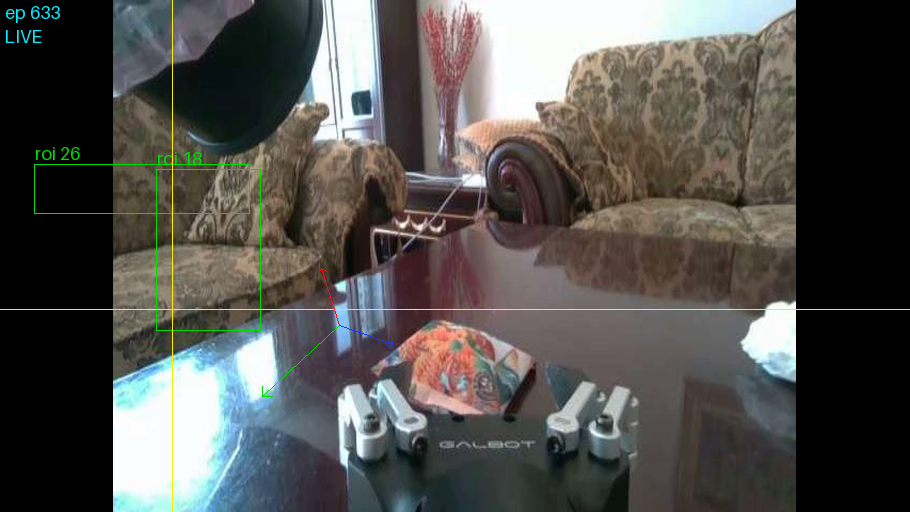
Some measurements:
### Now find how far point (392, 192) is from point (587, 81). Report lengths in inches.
42.5 in

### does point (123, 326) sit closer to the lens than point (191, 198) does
yes

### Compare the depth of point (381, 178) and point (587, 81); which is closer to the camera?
point (381, 178)

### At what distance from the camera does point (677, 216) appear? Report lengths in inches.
41.9 in

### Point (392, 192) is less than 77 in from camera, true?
yes

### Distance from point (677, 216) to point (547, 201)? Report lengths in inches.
15.6 in

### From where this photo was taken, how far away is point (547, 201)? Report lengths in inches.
47.9 in

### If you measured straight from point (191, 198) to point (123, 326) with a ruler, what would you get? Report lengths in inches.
25.9 in

